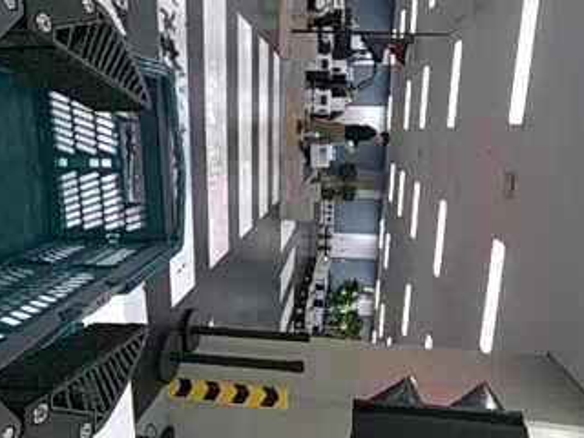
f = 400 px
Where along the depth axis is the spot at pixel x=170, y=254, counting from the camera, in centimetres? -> About 43.3 cm.
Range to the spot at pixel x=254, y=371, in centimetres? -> About 264.8 cm.
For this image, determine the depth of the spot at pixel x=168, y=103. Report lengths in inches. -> About 16.4 in.
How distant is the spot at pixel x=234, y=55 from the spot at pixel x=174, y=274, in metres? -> About 2.199 m.
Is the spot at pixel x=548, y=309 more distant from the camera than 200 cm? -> Yes.
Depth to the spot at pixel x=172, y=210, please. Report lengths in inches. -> About 17.2 in.
